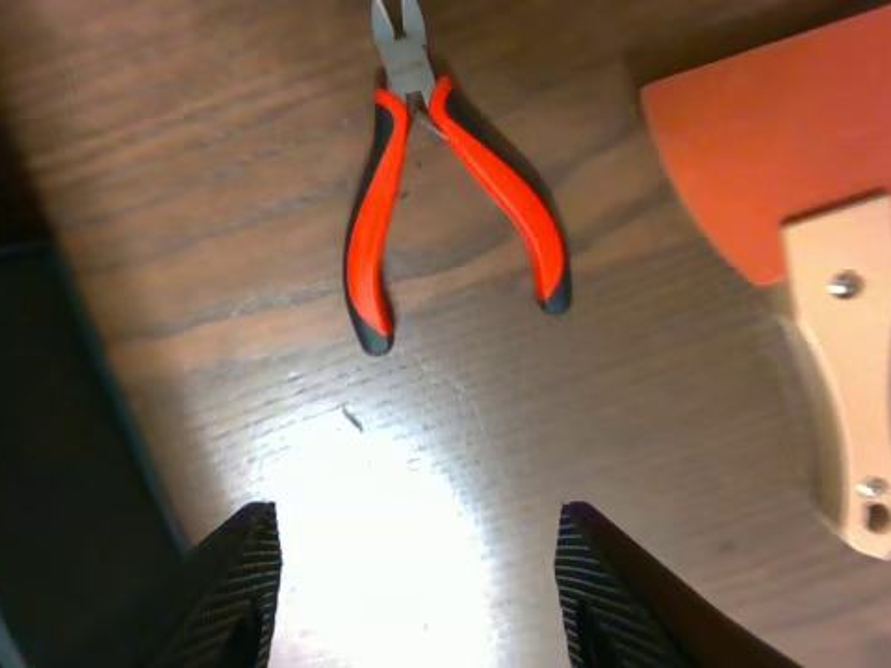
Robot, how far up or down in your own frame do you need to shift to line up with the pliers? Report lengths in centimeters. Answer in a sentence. You need 6.2 centimetres up.
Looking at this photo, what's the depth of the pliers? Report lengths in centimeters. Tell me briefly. Approximately 18.4 centimetres.
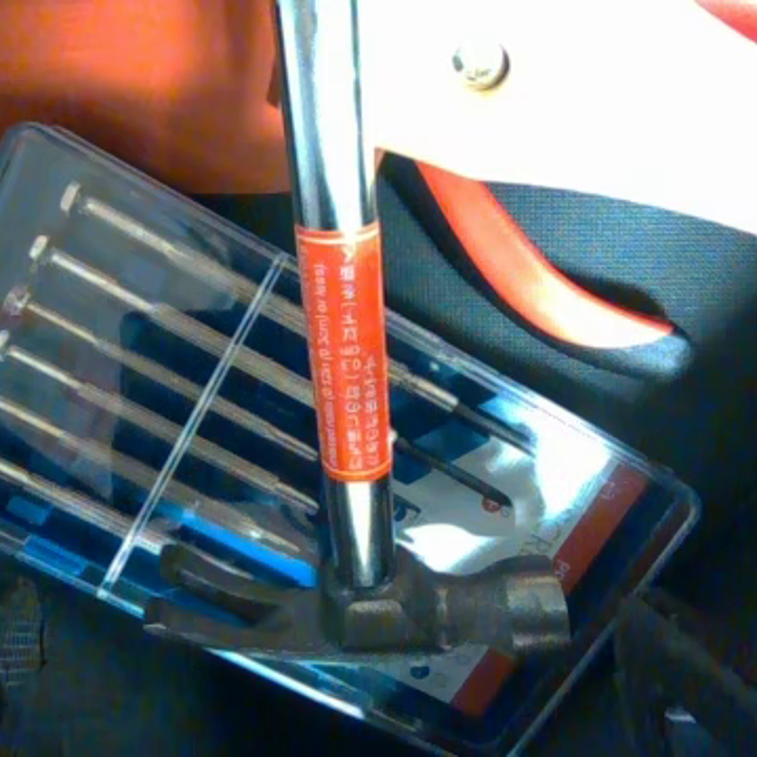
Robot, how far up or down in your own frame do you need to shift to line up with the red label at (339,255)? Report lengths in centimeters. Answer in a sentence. You need 5.2 centimetres up.
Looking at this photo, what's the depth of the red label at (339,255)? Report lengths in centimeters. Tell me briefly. Approximately 7.3 centimetres.
